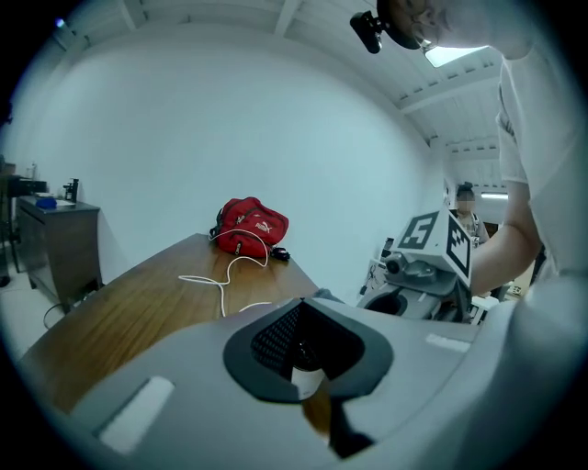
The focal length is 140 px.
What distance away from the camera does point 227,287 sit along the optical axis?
35.0 cm

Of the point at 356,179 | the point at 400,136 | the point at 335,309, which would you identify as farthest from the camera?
the point at 400,136

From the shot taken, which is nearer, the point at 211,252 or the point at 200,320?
the point at 200,320

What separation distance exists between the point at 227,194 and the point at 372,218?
1259mm

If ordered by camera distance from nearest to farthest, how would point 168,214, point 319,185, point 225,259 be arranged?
point 225,259, point 168,214, point 319,185

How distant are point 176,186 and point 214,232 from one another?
0.41 metres

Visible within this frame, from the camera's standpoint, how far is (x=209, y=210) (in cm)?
78.7

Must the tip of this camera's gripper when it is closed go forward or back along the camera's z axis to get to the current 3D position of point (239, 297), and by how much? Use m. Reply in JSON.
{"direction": "forward", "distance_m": 0.212}

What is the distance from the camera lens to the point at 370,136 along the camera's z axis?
111.4cm

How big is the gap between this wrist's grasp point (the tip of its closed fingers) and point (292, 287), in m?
0.37

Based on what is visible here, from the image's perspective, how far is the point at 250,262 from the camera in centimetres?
57.6

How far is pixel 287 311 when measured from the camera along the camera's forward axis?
90mm

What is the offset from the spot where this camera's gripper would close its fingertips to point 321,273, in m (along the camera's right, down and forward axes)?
(0.196, 0.279, 1.024)

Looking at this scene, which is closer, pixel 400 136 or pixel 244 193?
pixel 244 193

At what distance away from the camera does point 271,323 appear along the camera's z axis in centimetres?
7.1

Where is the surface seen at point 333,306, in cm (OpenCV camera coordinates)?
(2.7, 5.5, 9.6)

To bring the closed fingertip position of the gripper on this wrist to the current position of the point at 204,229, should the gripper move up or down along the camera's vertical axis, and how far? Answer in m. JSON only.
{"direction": "up", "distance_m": 0.078}

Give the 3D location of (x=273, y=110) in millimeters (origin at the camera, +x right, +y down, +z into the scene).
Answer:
(-168, -882, 793)

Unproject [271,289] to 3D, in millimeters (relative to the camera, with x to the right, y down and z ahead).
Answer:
(-78, 174, 409)

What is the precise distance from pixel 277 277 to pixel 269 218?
370mm

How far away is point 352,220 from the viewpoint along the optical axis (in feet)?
3.82

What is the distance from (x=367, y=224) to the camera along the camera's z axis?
123.5 centimetres

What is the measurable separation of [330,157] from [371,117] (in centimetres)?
81.3

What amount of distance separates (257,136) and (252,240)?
0.71 meters

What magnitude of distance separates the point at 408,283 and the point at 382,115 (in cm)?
194.7

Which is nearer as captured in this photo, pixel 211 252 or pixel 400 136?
pixel 211 252

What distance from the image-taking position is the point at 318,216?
104.2 cm
